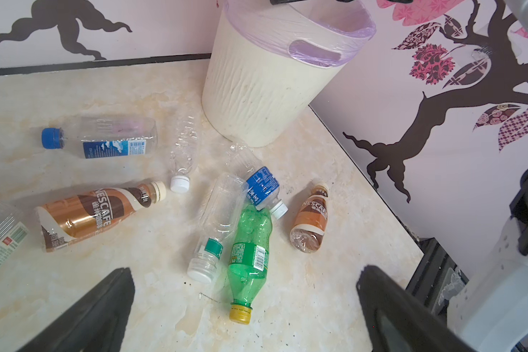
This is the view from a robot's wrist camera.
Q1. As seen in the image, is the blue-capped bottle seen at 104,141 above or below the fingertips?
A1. Above

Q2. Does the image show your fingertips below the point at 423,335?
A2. No

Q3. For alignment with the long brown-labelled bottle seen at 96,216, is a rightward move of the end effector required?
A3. No

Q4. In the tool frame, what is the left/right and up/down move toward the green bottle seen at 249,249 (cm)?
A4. Right by 1.1cm / down by 21.4cm

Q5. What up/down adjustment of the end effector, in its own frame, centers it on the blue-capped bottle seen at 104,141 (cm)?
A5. Down by 7.6cm

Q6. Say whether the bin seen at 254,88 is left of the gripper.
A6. No

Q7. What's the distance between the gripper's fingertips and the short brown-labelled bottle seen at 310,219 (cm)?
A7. 38.5cm

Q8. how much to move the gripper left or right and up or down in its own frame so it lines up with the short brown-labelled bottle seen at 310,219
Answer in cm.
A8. Right by 12.7cm / down by 23.0cm

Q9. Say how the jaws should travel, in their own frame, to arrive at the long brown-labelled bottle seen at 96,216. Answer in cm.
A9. Left by 19.2cm / down by 13.2cm / forward by 18.1cm

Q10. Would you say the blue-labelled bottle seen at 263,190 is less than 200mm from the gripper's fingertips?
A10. No

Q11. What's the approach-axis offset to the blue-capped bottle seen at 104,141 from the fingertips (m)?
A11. 0.278m

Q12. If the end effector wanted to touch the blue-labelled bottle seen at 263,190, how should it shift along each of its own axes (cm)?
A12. Right by 3.9cm / down by 18.3cm / forward by 30.5cm

